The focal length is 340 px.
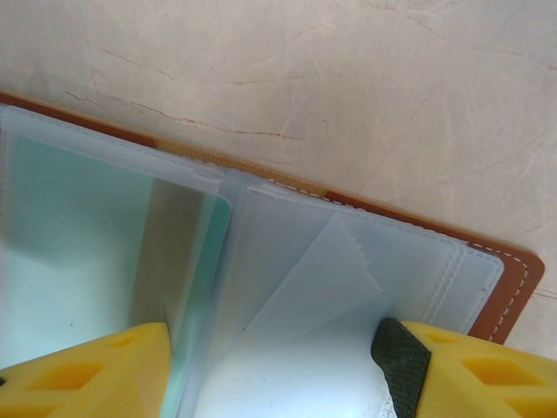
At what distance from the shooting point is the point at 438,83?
0.255 ft

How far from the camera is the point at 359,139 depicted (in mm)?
83

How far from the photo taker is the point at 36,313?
0.310 ft

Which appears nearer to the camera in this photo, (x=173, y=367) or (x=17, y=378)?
(x=17, y=378)

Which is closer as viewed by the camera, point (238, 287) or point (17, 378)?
point (17, 378)

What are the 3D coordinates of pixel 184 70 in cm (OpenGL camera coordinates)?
(-2.2, 3.4, -8.3)

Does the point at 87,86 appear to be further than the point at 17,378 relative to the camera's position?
Yes

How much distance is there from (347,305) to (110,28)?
0.291 ft

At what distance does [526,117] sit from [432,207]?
29 millimetres

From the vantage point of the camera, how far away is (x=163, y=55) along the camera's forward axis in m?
0.082

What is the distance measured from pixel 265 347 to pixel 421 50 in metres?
0.081

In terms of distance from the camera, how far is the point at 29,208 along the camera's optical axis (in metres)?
0.087

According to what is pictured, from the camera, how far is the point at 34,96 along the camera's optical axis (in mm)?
88

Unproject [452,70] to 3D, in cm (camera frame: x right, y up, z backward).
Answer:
(4.0, 3.2, -7.7)

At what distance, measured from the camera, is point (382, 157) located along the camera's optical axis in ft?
0.275

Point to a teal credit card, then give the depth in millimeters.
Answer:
(52, 192), 85 millimeters

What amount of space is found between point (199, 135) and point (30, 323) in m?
0.072

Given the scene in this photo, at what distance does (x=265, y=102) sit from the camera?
83 mm
